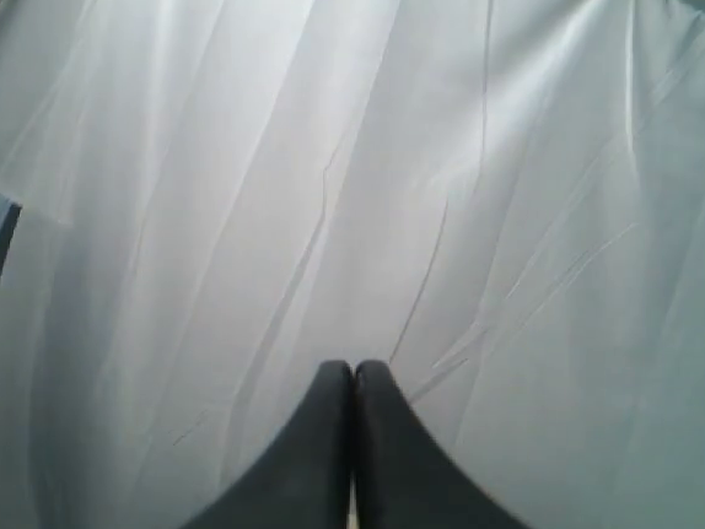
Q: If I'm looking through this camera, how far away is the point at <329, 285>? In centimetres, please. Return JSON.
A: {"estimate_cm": 83.8}
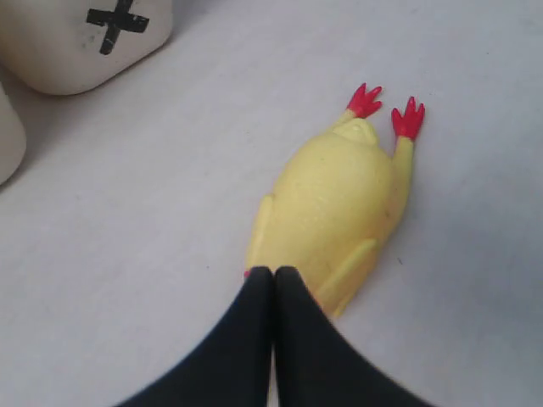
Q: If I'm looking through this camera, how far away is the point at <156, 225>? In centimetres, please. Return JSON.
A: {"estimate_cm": 31.0}
